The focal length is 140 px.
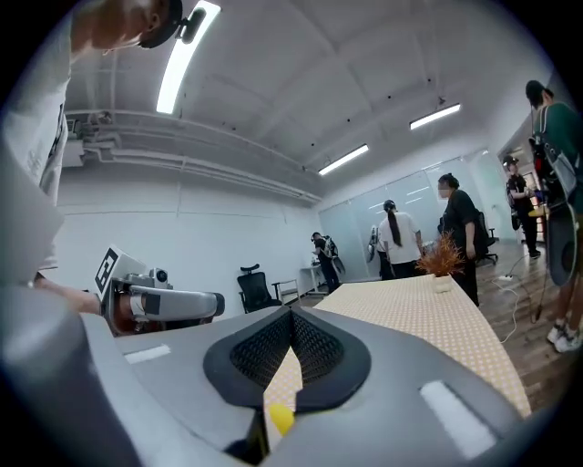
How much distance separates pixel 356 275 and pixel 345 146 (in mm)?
3599

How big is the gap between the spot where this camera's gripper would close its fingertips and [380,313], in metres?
0.66

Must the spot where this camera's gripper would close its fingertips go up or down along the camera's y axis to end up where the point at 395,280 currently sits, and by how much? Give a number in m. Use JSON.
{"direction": "down", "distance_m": 0.278}

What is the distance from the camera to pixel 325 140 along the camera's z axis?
298.8cm

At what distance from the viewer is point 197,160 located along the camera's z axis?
5.425 ft

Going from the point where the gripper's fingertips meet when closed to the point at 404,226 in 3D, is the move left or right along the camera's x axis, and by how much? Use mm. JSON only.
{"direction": "right", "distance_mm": 1524}

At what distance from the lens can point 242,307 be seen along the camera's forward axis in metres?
2.23

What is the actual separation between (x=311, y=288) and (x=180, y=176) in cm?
400.2

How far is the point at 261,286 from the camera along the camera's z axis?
7.757ft

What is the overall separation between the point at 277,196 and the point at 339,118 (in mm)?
2446

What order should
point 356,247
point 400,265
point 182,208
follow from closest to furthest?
1. point 400,265
2. point 182,208
3. point 356,247

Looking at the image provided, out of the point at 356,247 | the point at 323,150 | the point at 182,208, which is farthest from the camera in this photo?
the point at 356,247

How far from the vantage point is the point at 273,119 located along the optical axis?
221.0 centimetres

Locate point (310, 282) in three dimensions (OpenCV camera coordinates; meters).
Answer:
(0.518, 1.320, 3.710)

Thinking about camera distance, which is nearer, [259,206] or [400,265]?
[400,265]

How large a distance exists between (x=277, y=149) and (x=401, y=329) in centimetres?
379.6

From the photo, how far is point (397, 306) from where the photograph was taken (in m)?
0.52

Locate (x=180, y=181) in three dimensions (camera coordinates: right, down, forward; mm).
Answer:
(-1942, -948, 1935)

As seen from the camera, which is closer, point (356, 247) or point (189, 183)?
point (189, 183)

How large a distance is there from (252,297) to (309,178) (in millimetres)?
3581

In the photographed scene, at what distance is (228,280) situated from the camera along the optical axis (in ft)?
7.25

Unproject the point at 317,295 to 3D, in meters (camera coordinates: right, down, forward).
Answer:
(0.669, 1.554, 3.366)

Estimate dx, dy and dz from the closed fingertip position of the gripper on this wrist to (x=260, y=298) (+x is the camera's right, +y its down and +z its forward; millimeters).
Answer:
(-533, 1068, 2162)

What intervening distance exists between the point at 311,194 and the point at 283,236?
1.44m

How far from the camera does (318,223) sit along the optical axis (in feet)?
15.16

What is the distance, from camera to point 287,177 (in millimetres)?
3858

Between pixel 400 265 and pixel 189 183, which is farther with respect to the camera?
pixel 189 183
